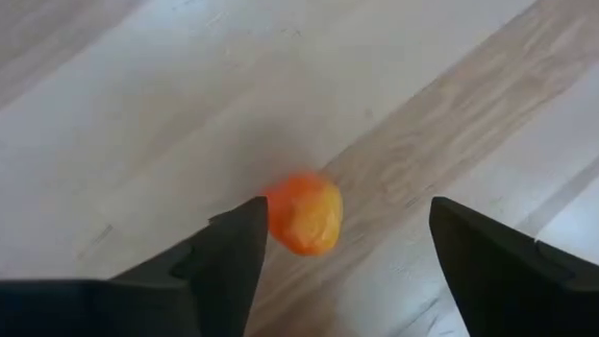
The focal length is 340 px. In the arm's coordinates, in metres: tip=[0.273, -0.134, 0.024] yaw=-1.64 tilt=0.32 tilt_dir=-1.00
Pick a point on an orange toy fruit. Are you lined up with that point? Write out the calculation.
Orange toy fruit: pixel (304, 199)
Going straight down, the gripper lands at: (341, 198)
Gap right in the picture ~ -0.014 m
Gap up in the picture ~ 0.001 m
Picture right, in the arm's axes = (cos(yaw), sin(yaw)) = (cos(-1.64), sin(-1.64)) = (-0.069, -0.998)
Picture up, in the arm's axes = (-sin(yaw), cos(yaw)) = (0.998, -0.069)
Move = gap right * picture right + gap up * picture up = -0.014 * (-0.069, -0.998) + 0.001 * (0.998, -0.069) = (0.002, 0.014) m
Target = tip + move = (0.273, -0.134) + (0.002, 0.014) = (0.275, -0.120) m
Length of the move = sqrt(0.002**2 + 0.014**2) = 0.014 m
Lined up (within 0.02 m)? 0.014 < 0.02, so yes
